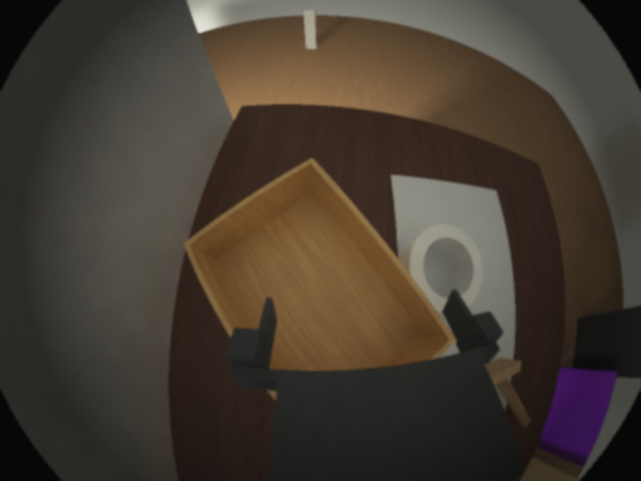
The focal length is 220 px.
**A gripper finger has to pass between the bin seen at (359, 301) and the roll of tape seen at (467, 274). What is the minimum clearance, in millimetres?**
Around 6 mm

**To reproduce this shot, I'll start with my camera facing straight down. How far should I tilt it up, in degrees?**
Around 17°

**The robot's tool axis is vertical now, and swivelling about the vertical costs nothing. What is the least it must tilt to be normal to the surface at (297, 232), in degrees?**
Around 0°

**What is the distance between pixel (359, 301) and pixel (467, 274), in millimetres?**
Around 149 mm

